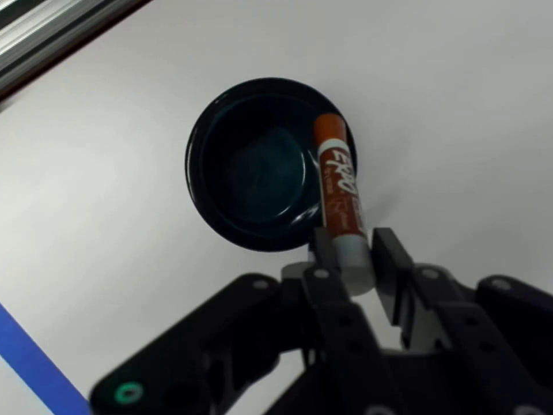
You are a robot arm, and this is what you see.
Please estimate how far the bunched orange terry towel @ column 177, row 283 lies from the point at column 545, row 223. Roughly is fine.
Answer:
I can't see the bunched orange terry towel here.
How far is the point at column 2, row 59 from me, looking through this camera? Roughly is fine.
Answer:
0.28 m.
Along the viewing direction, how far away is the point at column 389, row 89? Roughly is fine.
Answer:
0.36 m.
